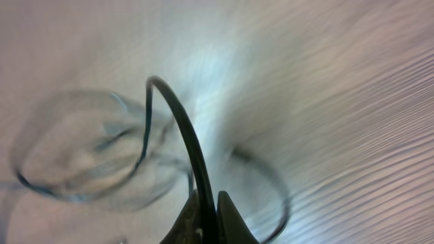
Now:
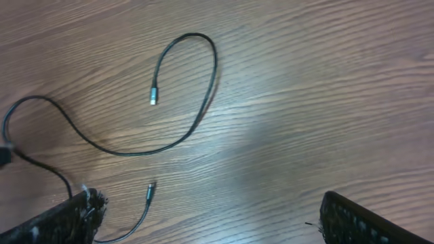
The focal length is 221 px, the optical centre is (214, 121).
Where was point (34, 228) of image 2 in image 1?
on the gripper
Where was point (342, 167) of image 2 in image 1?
[319, 162]
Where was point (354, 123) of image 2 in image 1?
[322, 108]
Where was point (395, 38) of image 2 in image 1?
out of view
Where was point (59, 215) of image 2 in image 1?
on the gripper
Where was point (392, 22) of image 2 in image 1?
out of view
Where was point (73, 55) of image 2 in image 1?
out of view
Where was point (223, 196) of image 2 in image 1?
hidden
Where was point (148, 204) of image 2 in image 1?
out of view
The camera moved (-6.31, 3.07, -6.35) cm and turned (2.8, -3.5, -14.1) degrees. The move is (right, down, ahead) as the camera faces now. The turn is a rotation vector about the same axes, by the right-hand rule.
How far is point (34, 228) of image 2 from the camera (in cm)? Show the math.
Same point in image 1: it moves with the camera, so can't triangulate
Depth by eye ≈ 6.2 cm
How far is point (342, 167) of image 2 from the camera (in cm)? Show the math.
Same point in image 1: (319, 162)
Lens distortion: small
Without the rotation = (319, 162) rotated by (-2.8, 3.5, 14.1) degrees = (322, 202)
Shift in y = 202 - 167 = 35 px
Pixels from centre = 202 - 121 = 81 px
Depth = (focal length × move down - pixels from centre × move ahead) / shift = (221 × 3.07 - 81 × (-6.35)) / 35 = (678.47 - (-514.35)) / 35 = 1192.82 / 35 = 34.1 cm
